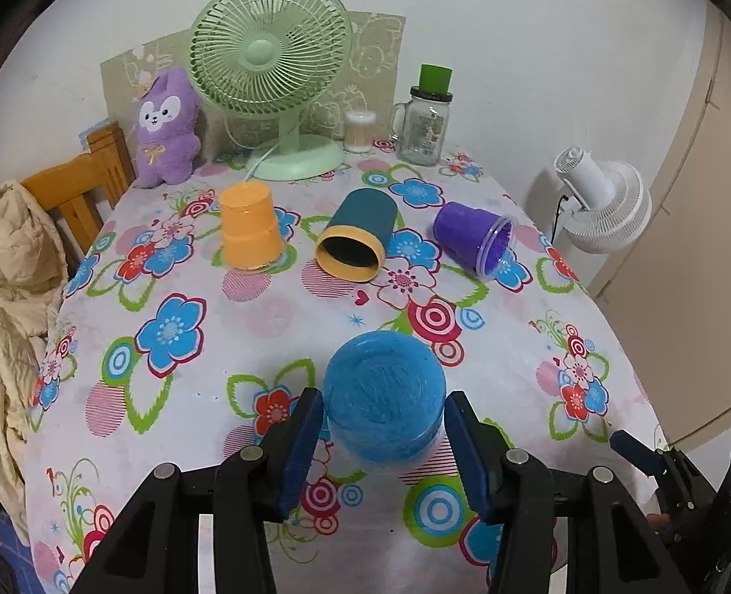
### How far into the scene is the point at 476,96, counting from the camera? Reply in plain English.
In this image, the depth of the point at 476,96 is roughly 0.543 m.

### So how far is the point at 181,444 from the point at 546,339? Reply in plain English.
The point at 546,339 lies at a distance from the point at 181,444 of about 0.355 m.

### In terms of depth, which comes first from the camera: the point at 181,444 or the point at 546,339? Reply in plain English.
Of the point at 181,444 and the point at 546,339, nearest the camera position is the point at 181,444.

